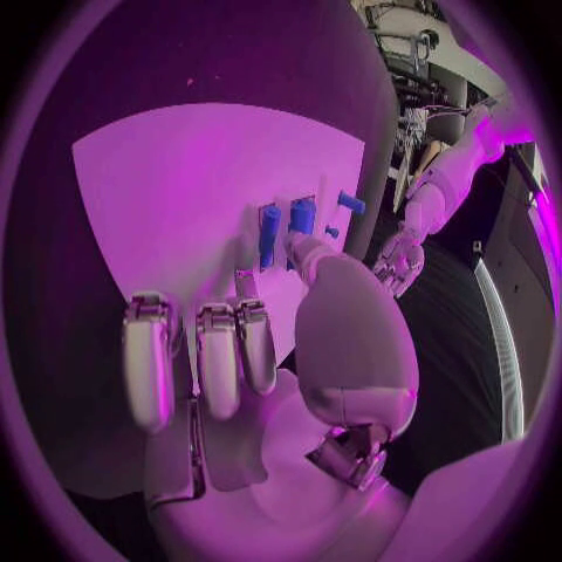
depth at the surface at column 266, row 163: 12.5 cm
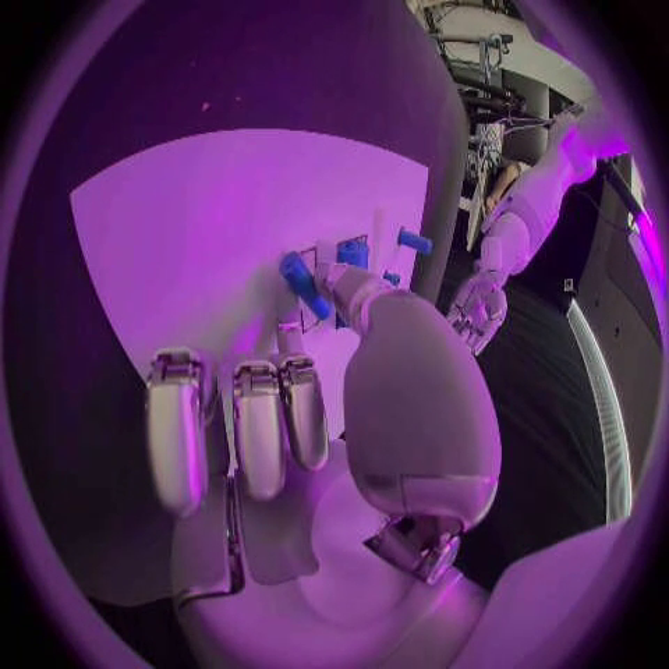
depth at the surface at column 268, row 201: 10.3 cm
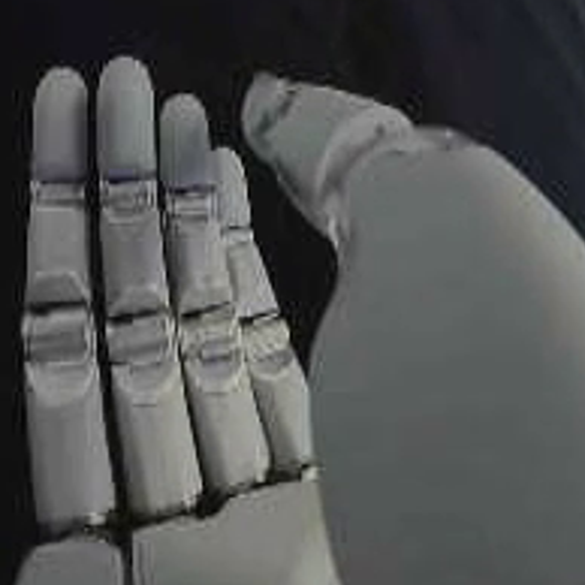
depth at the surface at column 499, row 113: 83.5 cm
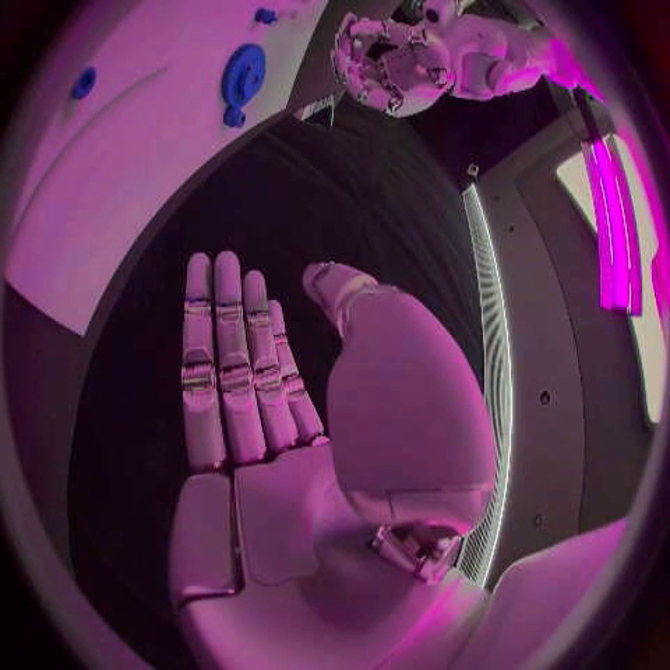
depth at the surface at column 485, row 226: 161.1 cm
